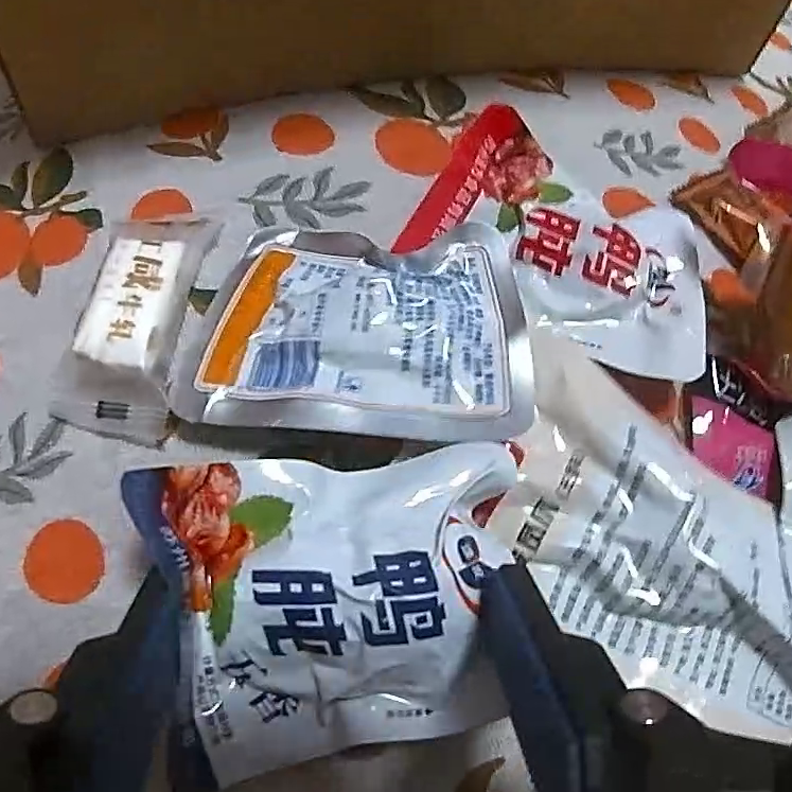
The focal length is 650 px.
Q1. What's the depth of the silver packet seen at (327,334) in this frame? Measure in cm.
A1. 16 cm

